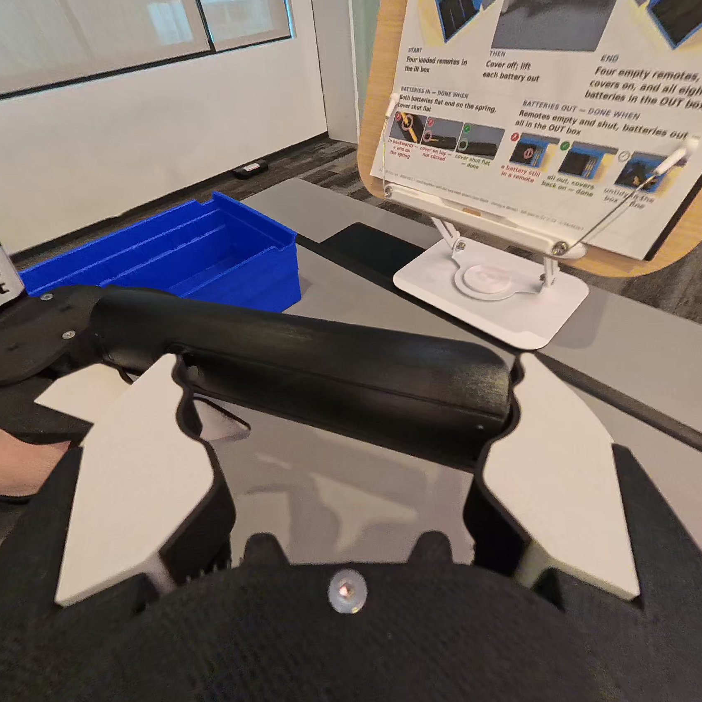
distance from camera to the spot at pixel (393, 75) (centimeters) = 35.4
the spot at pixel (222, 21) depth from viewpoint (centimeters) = 240.5
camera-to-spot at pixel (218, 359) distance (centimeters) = 12.4
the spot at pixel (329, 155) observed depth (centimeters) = 302.9
